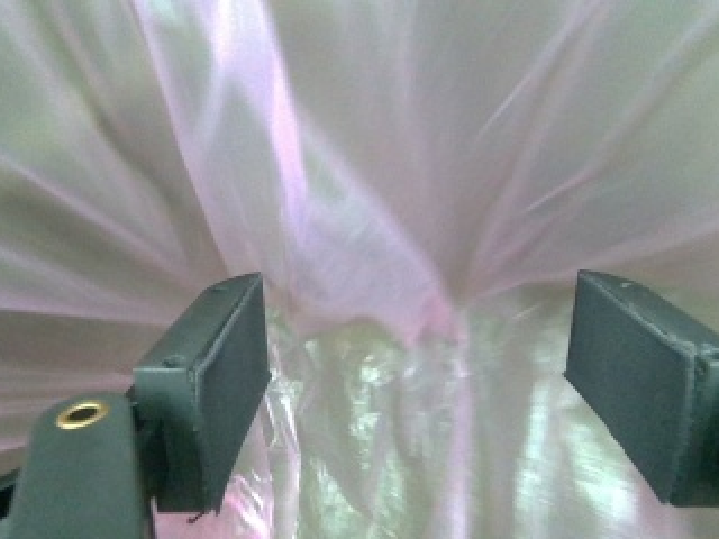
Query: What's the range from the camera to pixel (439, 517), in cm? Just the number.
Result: 20.0
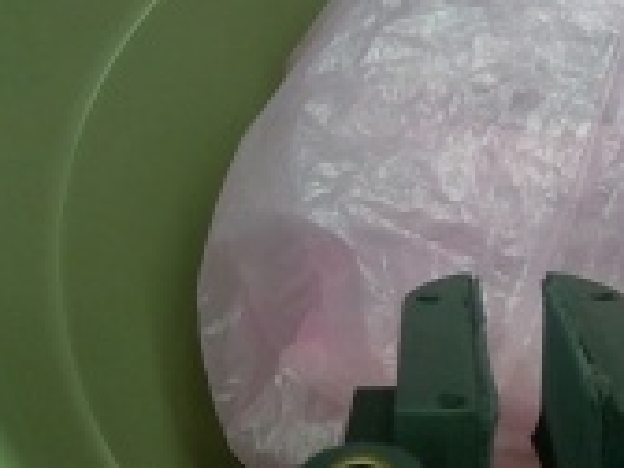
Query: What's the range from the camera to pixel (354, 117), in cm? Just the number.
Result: 17.1
